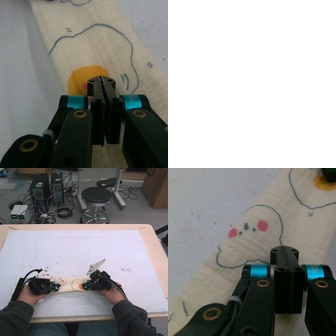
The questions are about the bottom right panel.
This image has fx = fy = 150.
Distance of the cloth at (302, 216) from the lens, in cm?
12.5 cm
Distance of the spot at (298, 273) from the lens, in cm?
7.4 cm
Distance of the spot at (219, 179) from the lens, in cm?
17.1 cm
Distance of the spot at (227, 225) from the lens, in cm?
14.4 cm
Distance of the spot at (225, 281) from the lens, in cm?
9.5 cm
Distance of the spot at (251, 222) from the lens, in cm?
10.6 cm
